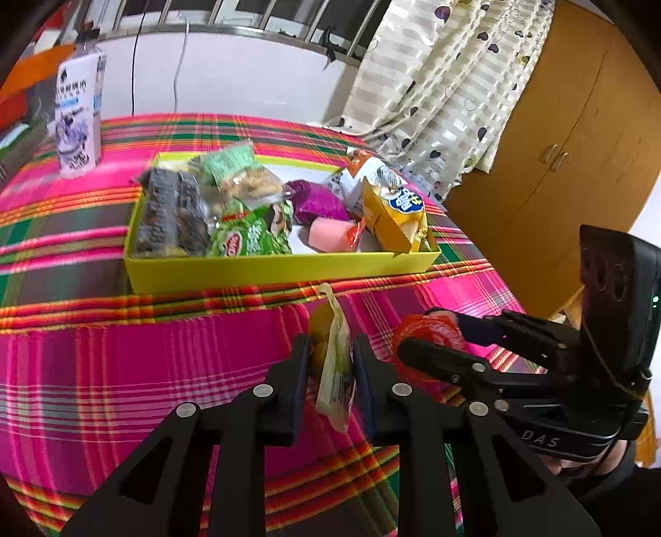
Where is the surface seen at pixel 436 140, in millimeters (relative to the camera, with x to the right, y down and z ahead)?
(418, -527, 813)

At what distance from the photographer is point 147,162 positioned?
232mm

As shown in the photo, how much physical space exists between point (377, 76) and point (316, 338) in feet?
2.294

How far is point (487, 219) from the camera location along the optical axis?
0.899 m

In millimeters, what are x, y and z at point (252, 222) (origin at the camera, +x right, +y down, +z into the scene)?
(-52, -37, 165)

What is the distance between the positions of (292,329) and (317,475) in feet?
0.315

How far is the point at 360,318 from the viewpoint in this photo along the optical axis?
19.6 centimetres

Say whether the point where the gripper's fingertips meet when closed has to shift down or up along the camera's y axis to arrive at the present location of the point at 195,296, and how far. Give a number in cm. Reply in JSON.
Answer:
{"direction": "up", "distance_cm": 2.2}

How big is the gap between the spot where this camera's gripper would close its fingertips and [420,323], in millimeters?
53

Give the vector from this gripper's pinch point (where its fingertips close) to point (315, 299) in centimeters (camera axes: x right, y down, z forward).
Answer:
(-1.0, -1.8, 6.1)

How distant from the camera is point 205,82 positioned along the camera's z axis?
0.468m

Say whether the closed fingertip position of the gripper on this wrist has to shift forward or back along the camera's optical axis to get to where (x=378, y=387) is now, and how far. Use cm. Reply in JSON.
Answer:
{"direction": "back", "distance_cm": 4.9}

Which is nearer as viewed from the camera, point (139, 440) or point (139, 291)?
point (139, 440)

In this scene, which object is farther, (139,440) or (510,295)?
(510,295)

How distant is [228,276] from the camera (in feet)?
0.520

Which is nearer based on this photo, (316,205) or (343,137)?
(316,205)

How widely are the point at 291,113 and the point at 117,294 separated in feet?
2.402

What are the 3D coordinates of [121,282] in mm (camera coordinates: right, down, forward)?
(-145, 4, 134)

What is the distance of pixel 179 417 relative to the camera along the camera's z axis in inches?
2.37

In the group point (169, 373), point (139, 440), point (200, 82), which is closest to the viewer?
point (139, 440)

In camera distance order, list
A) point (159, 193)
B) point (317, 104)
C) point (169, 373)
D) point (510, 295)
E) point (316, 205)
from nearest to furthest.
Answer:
point (169, 373), point (159, 193), point (316, 205), point (510, 295), point (317, 104)

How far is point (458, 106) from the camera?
0.685 metres

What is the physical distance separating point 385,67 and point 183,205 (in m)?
0.659

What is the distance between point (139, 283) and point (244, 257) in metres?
0.074

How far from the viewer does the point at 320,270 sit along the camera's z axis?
0.629 feet

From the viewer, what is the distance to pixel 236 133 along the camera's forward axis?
367mm

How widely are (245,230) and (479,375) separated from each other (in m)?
0.161
